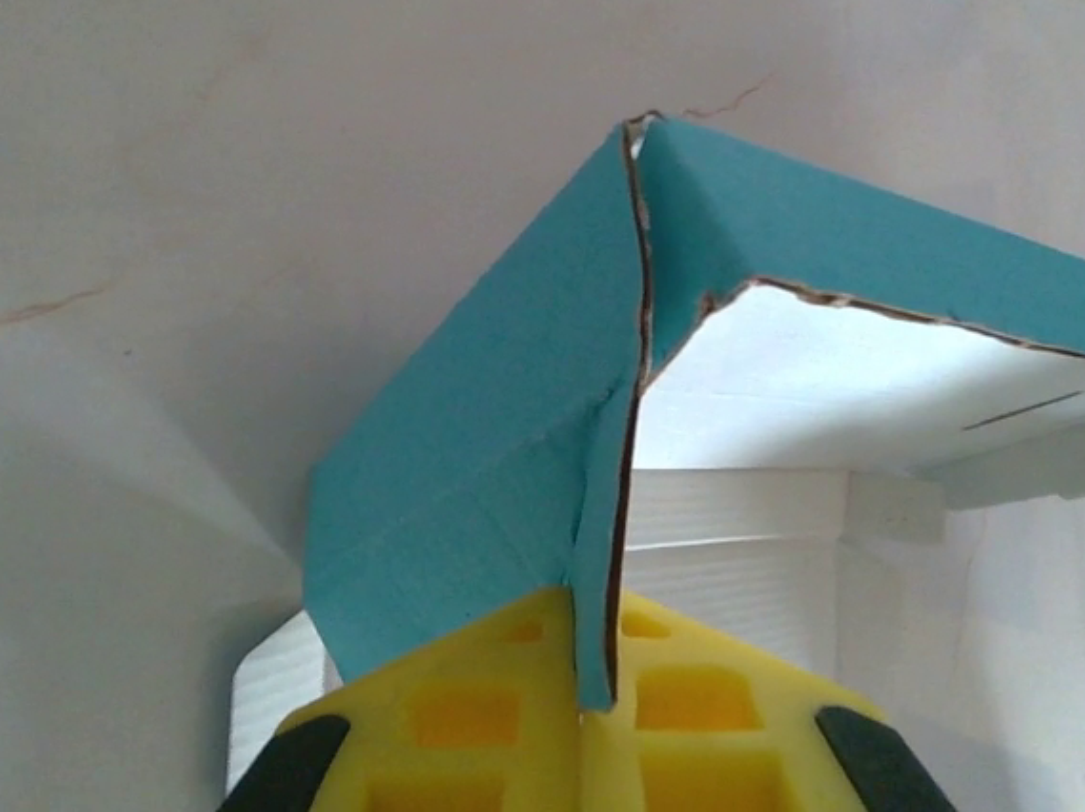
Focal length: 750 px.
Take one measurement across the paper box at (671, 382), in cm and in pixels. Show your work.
Physical size ~ 13.9 cm
Endpoints: (306, 595), (955, 217)
Size in pixels = sqrt((955 - 306)**2 + (595 - 217)**2) = 751 px
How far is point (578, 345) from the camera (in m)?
0.082
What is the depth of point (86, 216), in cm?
15.0
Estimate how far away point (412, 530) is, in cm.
11.4
